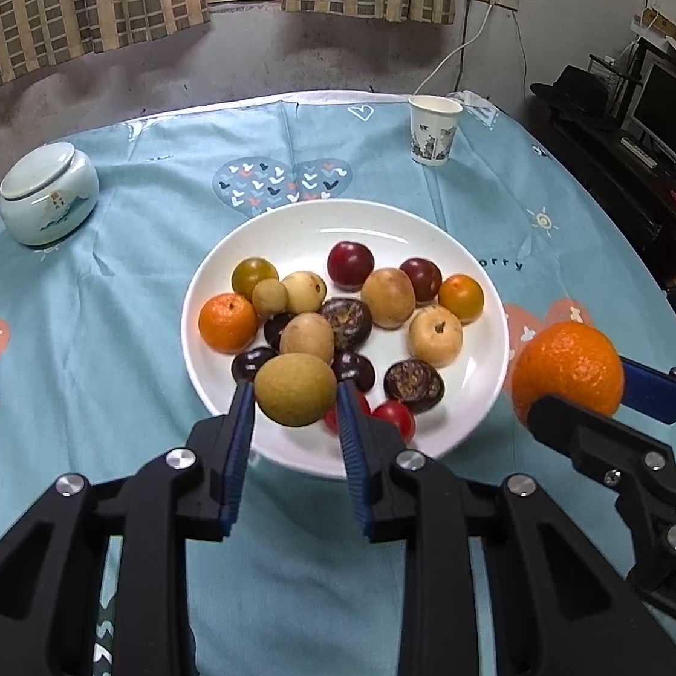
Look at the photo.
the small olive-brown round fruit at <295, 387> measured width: 0.027 m
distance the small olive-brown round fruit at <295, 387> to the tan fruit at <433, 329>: 0.177 m
